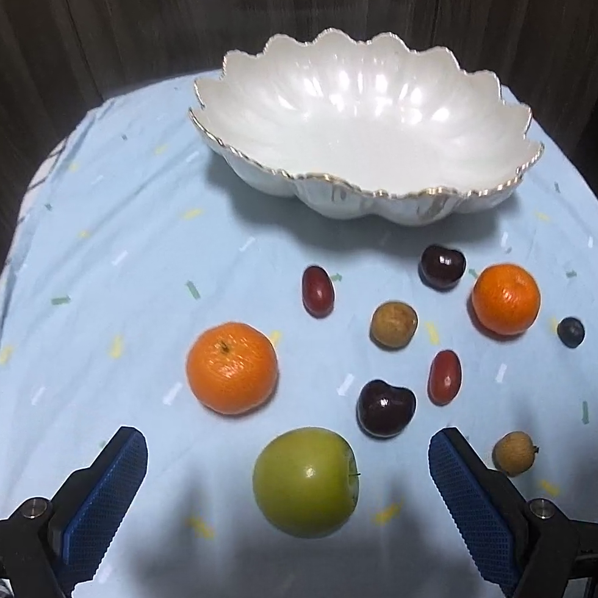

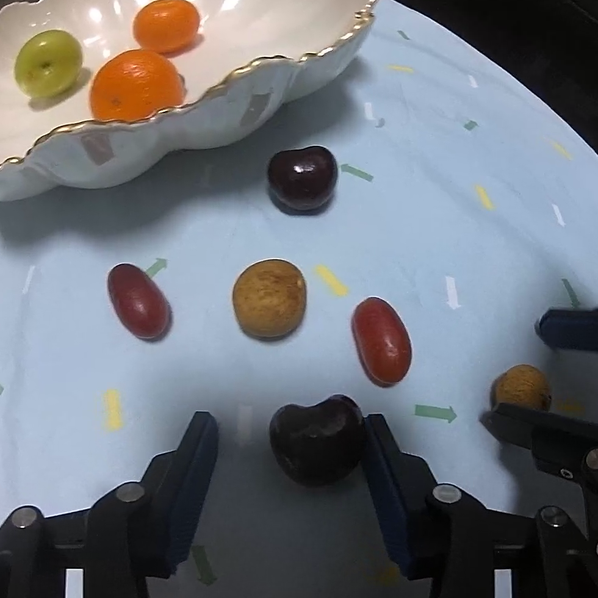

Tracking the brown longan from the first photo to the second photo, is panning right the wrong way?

yes

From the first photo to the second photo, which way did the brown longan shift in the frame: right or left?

left

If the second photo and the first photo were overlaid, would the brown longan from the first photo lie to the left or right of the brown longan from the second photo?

right

